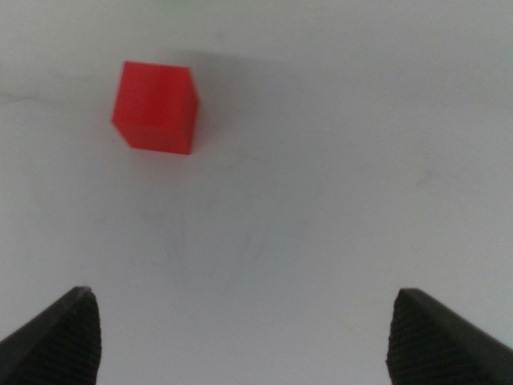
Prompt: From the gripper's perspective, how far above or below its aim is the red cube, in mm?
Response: up by 12 mm

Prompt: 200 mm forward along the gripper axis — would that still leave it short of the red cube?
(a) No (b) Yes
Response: (b) Yes

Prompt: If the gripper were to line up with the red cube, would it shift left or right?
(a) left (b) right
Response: (a) left

